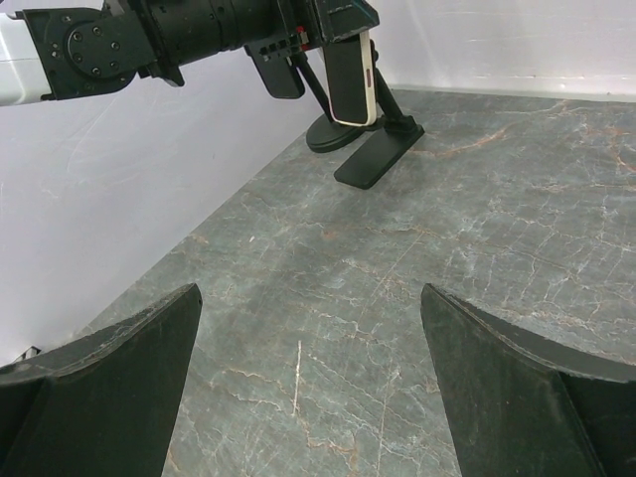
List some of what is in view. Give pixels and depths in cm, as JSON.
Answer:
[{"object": "stand", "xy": [373, 159], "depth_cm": 49.2}, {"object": "phone", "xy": [352, 75], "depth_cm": 43.5}]

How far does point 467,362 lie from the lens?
106mm

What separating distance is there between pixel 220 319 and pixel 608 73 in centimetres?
48.0

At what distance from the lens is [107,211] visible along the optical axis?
62.4cm

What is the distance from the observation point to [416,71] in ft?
1.965

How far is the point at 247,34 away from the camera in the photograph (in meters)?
0.337

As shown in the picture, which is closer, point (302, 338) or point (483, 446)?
point (483, 446)

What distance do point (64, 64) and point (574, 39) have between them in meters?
0.461

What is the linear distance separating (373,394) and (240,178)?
0.488 metres

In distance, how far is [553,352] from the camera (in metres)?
0.082

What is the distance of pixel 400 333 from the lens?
0.313 meters

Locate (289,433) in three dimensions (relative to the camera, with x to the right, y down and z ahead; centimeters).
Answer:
(-2.1, 15.2, 30.2)

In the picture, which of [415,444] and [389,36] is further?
[389,36]

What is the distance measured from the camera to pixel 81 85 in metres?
0.278

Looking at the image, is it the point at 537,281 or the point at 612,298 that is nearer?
the point at 612,298

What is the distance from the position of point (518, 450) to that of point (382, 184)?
1.305 feet

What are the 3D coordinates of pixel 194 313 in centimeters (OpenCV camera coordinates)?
(-4.5, 2.7, 14.3)

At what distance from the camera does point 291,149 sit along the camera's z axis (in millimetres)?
649
